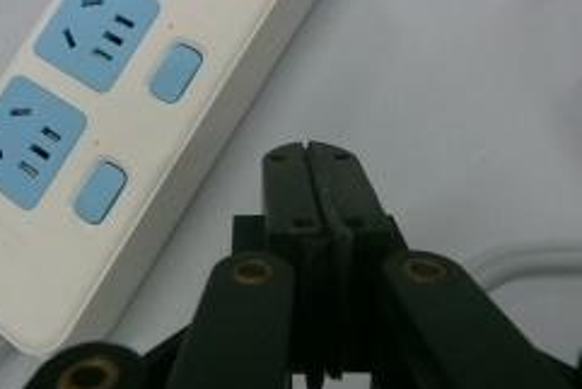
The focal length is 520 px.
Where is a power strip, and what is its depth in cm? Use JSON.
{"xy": [68, 180], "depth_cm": 15.7}
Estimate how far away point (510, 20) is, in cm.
16.9
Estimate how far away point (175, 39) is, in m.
0.160
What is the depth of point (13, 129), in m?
0.165
